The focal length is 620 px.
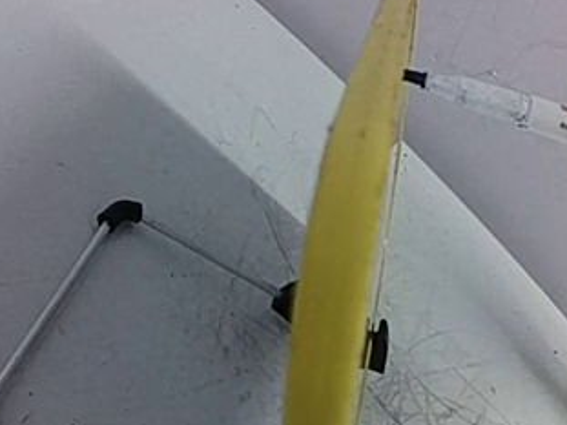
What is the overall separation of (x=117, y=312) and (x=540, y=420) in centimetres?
35.2

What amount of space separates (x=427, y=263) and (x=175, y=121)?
22.9 cm

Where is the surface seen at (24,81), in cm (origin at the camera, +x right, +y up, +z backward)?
(-15.0, 7.9, -33.7)

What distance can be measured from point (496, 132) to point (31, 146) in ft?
1.550

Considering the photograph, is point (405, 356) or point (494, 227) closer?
point (405, 356)

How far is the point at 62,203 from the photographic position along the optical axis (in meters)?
0.296

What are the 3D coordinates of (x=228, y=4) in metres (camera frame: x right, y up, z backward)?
(-0.054, 0.206, -0.591)

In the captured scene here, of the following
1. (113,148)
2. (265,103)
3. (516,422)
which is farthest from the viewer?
(265,103)

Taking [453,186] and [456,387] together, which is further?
[453,186]

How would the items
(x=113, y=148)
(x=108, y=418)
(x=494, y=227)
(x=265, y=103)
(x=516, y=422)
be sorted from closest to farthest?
(x=108, y=418)
(x=113, y=148)
(x=516, y=422)
(x=265, y=103)
(x=494, y=227)

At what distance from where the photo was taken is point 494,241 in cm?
62.0

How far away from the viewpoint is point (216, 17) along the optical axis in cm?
55.2

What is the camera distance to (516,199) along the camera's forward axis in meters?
0.635

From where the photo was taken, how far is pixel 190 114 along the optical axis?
0.422 metres

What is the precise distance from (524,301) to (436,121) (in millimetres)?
209

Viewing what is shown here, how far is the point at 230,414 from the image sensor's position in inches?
10.84

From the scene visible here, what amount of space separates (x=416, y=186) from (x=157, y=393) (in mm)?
376

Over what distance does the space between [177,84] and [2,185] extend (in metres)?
0.184

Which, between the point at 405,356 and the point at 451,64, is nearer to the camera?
the point at 405,356

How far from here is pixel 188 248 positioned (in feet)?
1.087

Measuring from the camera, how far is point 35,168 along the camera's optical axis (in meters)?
0.300

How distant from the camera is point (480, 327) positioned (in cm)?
47.9

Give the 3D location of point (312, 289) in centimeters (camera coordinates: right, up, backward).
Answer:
(0.2, -0.6, -5.1)
